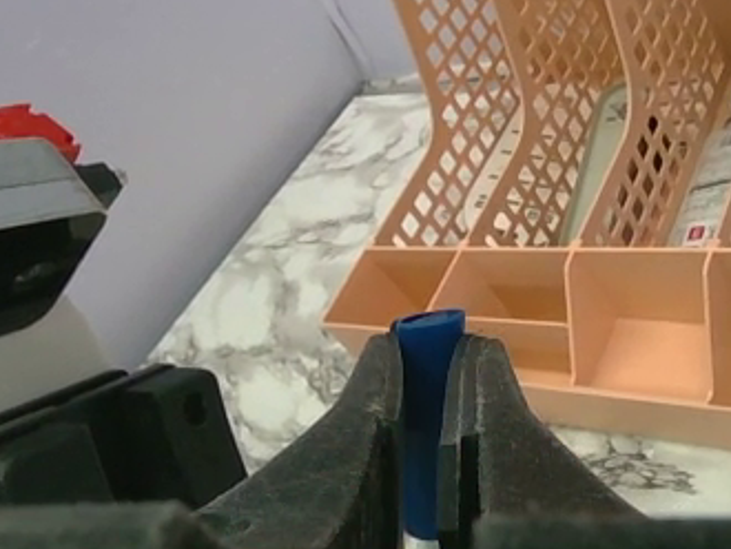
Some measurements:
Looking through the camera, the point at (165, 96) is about 85 centimetres away.
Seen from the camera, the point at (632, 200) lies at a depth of 51 centimetres.
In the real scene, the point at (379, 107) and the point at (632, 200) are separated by 44 centimetres, point to point.
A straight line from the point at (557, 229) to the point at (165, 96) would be 43 centimetres long.
